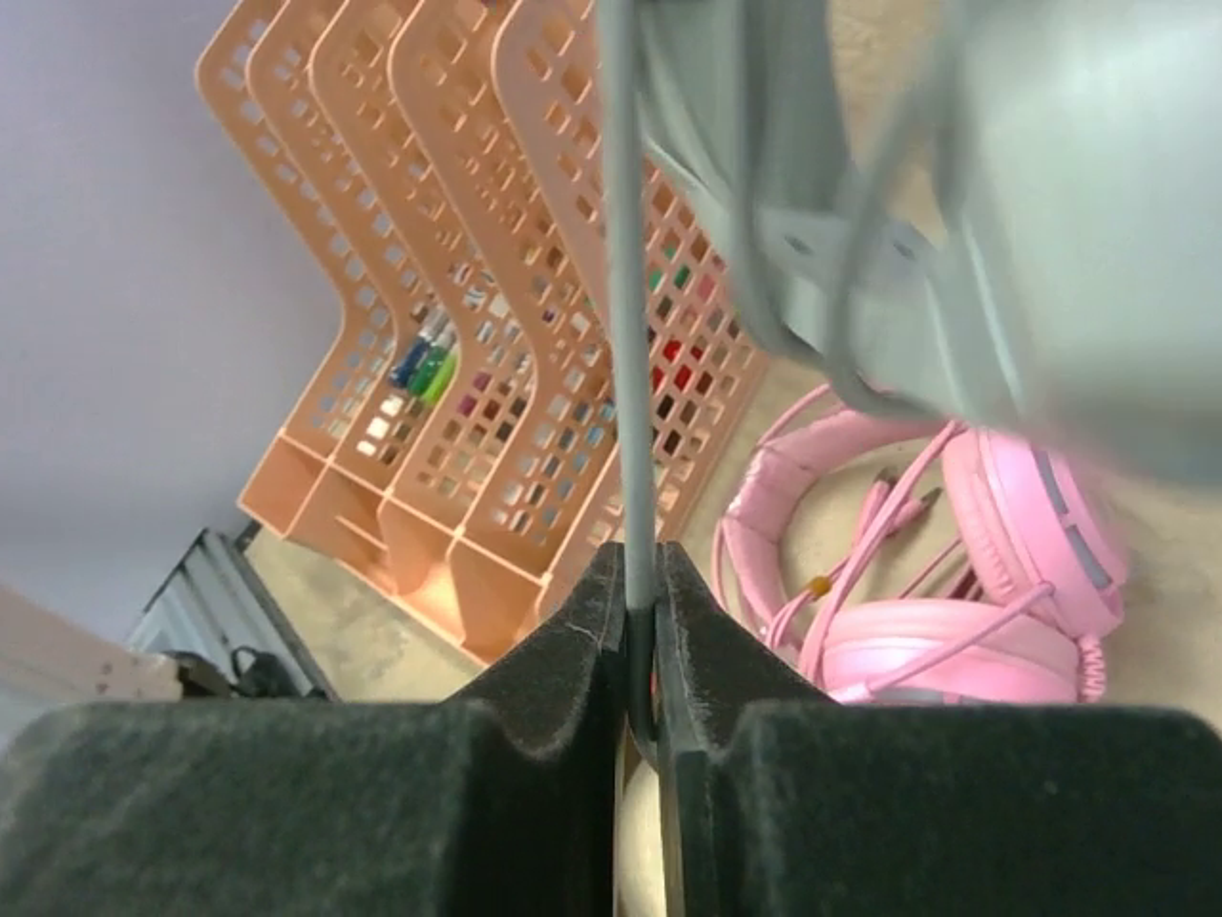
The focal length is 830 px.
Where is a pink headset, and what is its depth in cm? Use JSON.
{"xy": [986, 644], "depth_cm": 31.1}
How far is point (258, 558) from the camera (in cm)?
75.3
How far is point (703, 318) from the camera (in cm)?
48.4
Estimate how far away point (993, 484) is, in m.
0.33
